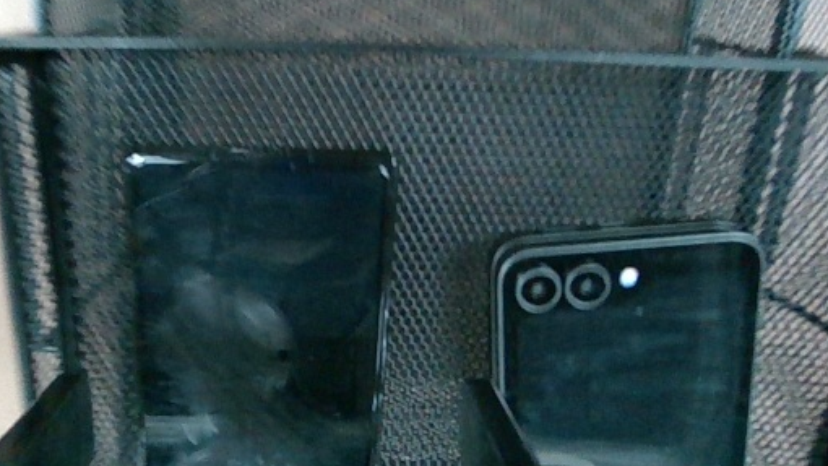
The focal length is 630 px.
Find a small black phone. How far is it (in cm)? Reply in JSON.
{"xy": [624, 340], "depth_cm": 16.9}
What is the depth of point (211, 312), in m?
0.178
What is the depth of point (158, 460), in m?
0.191
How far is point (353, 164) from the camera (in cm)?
16.6
